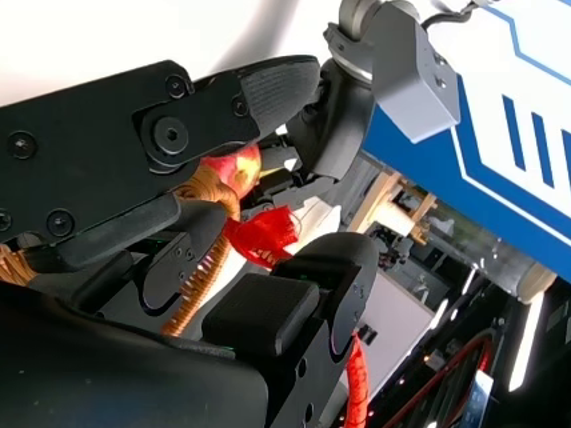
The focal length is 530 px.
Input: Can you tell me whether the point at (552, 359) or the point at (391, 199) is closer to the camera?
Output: the point at (391, 199)
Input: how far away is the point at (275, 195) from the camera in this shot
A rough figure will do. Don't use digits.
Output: forty-three centimetres
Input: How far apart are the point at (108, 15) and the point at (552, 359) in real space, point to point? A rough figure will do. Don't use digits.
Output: four hundred sixty-four centimetres
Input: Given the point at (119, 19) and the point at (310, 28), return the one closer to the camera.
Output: the point at (119, 19)
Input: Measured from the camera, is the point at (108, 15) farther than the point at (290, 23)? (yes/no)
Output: no
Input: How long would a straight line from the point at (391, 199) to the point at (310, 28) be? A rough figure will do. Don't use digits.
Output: one hundred three centimetres
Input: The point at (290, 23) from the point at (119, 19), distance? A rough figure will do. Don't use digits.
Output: twenty-three centimetres
